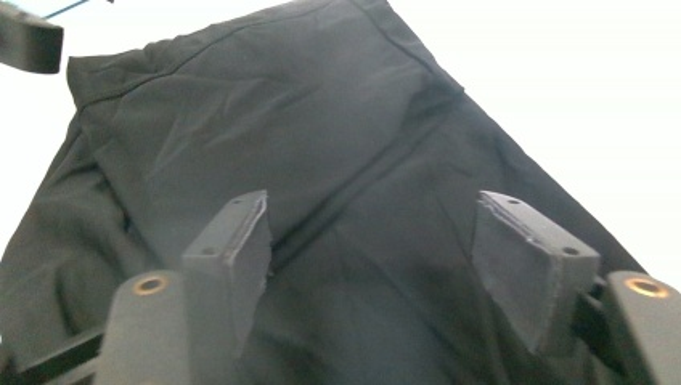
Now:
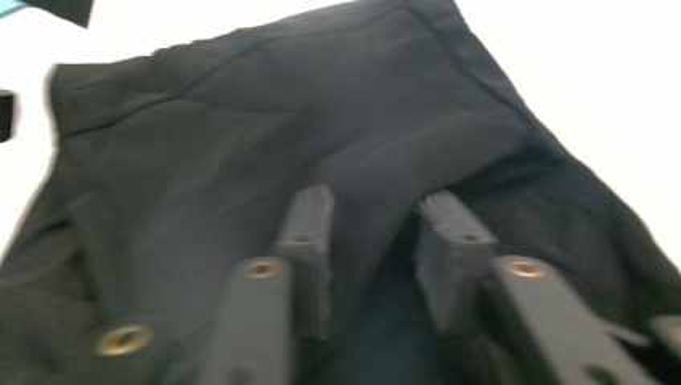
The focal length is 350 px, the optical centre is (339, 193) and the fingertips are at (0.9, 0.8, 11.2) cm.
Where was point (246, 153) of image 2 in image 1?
[229, 107]
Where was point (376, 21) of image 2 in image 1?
[321, 9]
